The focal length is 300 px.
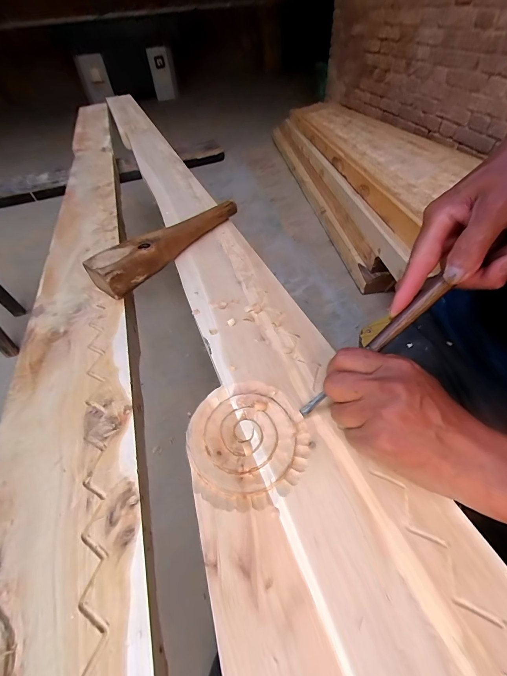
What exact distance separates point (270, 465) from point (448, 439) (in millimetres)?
142

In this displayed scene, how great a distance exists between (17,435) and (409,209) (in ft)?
4.043

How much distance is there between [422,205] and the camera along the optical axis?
1.066 m

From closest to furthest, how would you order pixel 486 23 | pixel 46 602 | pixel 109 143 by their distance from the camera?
pixel 46 602 → pixel 109 143 → pixel 486 23

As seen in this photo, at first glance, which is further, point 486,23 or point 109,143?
point 486,23

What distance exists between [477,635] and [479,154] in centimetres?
192.6

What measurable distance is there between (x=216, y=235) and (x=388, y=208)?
912 millimetres

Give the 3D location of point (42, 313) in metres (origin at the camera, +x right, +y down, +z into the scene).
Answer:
(-0.297, -0.035, 0.427)

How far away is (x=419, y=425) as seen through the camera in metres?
0.224

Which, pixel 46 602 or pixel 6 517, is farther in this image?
pixel 6 517

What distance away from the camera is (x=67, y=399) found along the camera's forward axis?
33.0 cm

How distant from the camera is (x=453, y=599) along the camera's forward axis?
203 millimetres

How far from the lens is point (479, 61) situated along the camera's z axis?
4.583 feet

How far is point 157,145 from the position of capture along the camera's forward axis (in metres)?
0.912

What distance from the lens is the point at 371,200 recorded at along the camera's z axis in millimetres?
1261

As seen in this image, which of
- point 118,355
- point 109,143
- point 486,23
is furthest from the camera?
point 486,23

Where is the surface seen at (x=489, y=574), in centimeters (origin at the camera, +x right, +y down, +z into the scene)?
(16.2, 16.3, 20.9)

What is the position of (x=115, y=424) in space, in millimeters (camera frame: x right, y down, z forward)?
(-137, 86, 302)

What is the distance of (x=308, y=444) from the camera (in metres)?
0.275

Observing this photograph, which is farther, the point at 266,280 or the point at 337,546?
the point at 266,280

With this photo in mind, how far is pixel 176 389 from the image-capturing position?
1.037 m

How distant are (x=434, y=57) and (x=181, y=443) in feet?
7.680

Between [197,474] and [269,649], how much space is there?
123mm
